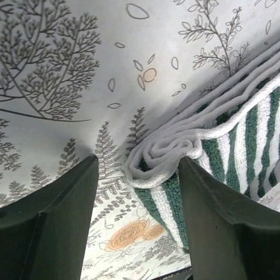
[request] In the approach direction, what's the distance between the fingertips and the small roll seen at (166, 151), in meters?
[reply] It's 0.006m.
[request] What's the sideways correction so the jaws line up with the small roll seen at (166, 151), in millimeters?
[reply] 16mm right or so.
